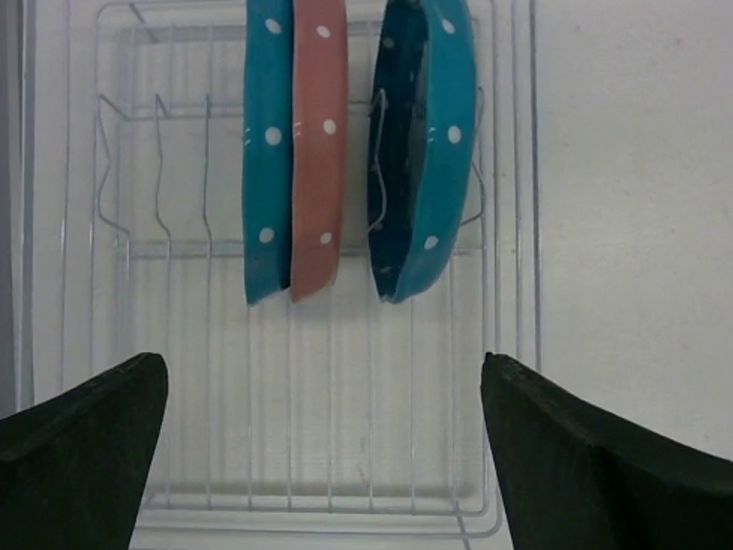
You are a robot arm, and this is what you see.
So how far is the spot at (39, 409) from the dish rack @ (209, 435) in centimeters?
Roughly 35.6 centimetres in a straight line.
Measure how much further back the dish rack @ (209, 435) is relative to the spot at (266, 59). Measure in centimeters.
The dish rack @ (209, 435) is 17.7 centimetres farther back.
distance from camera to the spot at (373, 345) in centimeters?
I'd estimate 43.8 centimetres.
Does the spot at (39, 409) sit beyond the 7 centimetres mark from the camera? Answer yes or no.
Yes.
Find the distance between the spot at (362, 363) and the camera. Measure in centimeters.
The depth is 43.7 centimetres.
